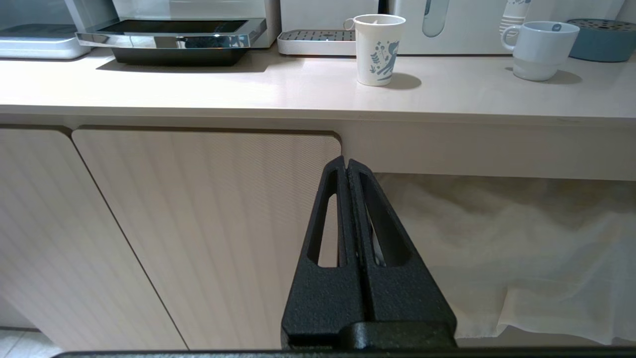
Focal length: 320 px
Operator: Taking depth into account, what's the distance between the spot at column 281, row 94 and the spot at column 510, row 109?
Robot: 12.5 inches
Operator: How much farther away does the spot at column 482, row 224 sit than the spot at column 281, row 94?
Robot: 9.4 inches
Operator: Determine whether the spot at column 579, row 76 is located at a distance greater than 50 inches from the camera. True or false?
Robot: False
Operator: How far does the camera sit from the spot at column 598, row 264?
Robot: 27.4 inches
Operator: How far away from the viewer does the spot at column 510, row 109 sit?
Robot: 17.1 inches
